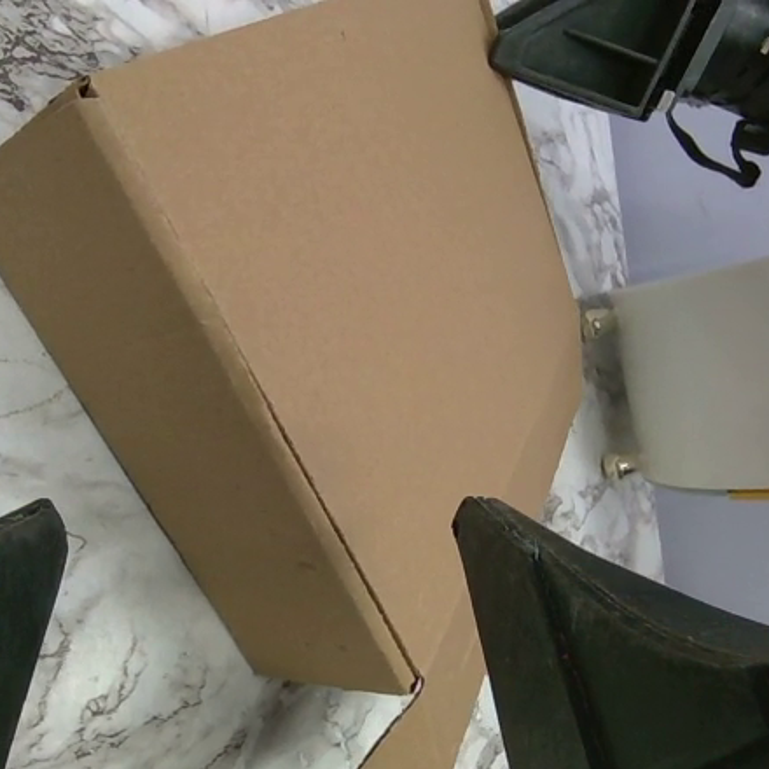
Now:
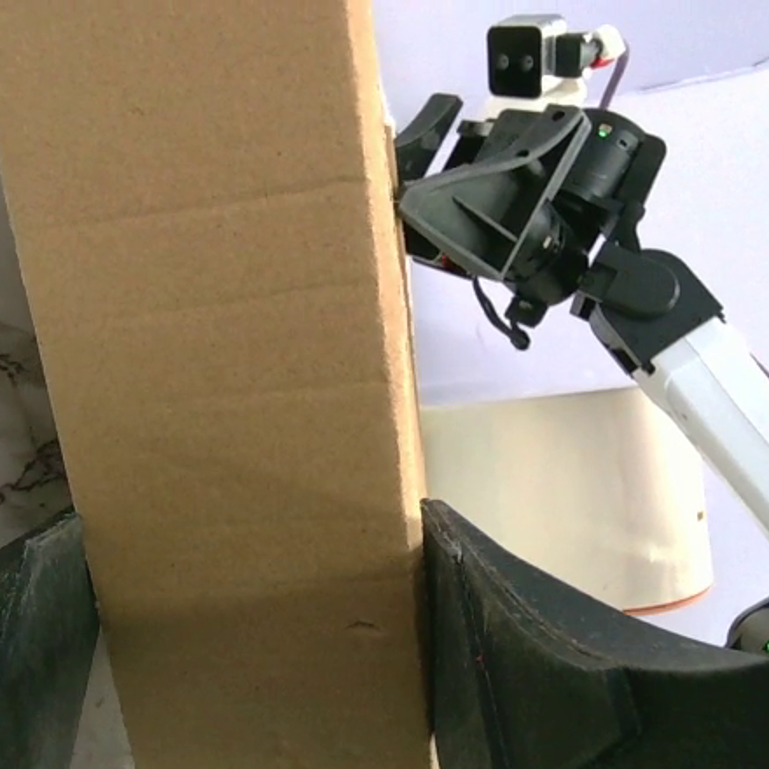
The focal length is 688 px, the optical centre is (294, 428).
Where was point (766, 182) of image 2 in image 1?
out of view
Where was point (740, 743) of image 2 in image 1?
on the gripper
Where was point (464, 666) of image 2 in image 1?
on the gripper
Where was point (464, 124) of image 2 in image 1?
out of view
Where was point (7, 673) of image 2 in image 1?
on the gripper
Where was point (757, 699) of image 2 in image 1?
on the gripper
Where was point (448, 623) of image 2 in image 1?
on the gripper
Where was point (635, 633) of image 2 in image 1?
on the gripper
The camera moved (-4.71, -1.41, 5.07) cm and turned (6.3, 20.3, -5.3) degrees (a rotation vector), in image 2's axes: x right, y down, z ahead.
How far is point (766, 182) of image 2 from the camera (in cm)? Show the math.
Match in image 1: out of view, so can't triangulate
Depth by eye ≈ 73.1 cm
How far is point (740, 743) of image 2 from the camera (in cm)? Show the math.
Match in image 1: it moves with the camera, so can't triangulate
Depth by eye ≈ 4.5 cm
